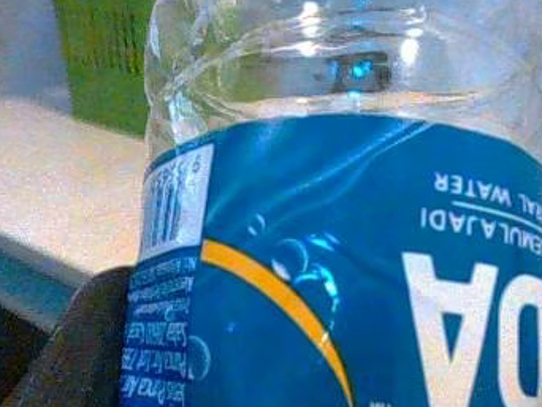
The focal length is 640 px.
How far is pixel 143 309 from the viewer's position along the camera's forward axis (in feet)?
0.24

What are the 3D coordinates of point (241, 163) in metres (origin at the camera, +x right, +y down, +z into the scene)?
(-0.003, -0.004, 0.068)

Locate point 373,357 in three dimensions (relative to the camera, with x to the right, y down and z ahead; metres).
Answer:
(0.010, 0.015, 0.060)

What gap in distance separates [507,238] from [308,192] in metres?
0.02

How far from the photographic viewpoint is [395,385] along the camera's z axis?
0.06 m

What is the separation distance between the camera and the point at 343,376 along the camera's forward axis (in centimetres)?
6.0

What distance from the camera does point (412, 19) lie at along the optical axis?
79 mm

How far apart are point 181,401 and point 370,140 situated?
0.03 metres

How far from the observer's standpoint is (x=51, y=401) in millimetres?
64

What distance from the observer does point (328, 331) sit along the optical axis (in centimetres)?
6.0

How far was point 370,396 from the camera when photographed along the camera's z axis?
0.06 m

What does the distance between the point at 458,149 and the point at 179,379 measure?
0.04 meters

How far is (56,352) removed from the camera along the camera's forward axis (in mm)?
70
